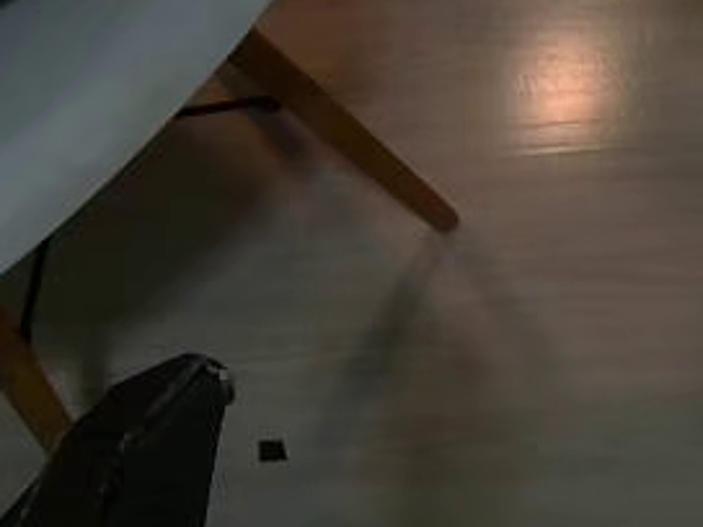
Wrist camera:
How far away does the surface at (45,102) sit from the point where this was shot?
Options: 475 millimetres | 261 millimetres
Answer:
475 millimetres
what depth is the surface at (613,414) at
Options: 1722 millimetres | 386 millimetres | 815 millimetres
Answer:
815 millimetres
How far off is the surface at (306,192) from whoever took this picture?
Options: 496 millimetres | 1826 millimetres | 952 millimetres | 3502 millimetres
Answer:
952 millimetres
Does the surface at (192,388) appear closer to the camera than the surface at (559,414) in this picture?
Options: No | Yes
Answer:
Yes
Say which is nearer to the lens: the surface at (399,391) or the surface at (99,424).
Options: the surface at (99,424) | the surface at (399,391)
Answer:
the surface at (99,424)
